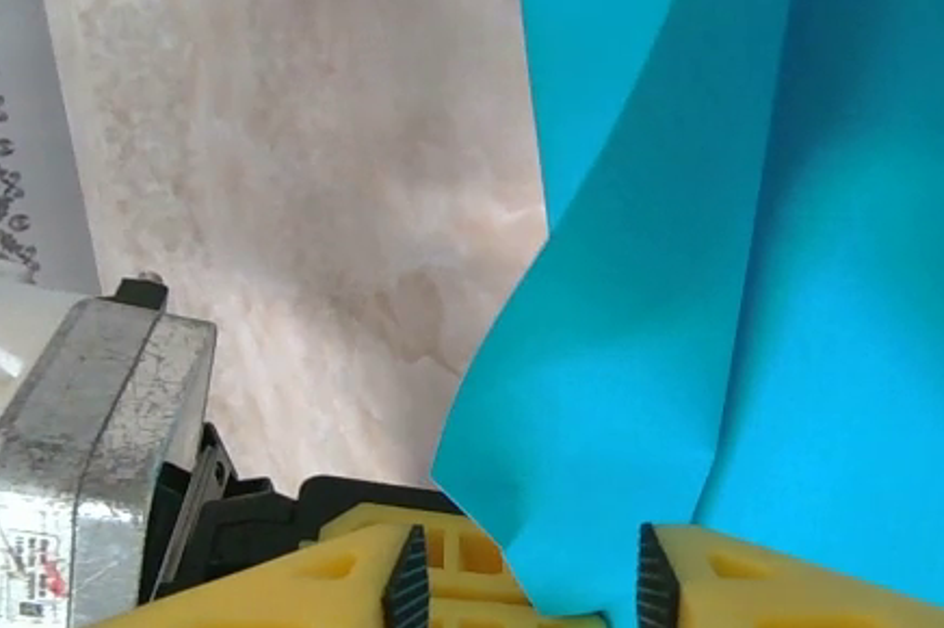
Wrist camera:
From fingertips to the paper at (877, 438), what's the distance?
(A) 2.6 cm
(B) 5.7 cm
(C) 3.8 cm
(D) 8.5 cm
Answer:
B
